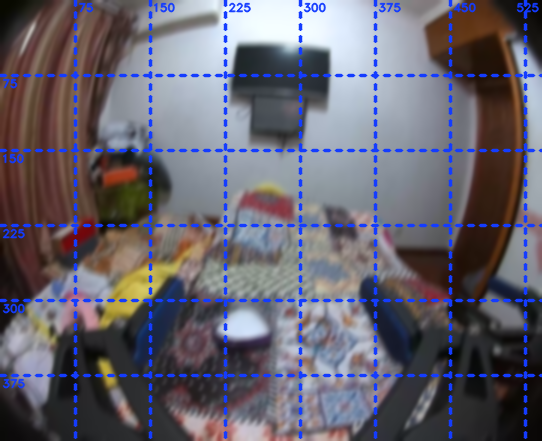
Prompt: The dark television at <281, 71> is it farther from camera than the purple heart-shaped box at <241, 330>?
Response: yes

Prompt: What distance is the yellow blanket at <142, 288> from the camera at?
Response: 0.43 metres

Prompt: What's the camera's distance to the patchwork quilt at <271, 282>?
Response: 0.44 metres

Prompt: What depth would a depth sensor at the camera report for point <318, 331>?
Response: 0.34 metres

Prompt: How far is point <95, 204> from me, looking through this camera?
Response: 1.26 metres

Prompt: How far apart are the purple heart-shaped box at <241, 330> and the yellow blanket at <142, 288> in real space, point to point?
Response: 0.30 metres

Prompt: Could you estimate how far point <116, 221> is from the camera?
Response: 1.33 metres

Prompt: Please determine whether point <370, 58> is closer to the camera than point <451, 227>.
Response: yes

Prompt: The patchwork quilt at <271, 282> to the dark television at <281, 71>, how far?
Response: 1.48 metres

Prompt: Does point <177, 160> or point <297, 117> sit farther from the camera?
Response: point <177, 160>

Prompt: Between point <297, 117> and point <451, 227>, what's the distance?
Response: 2.01 metres

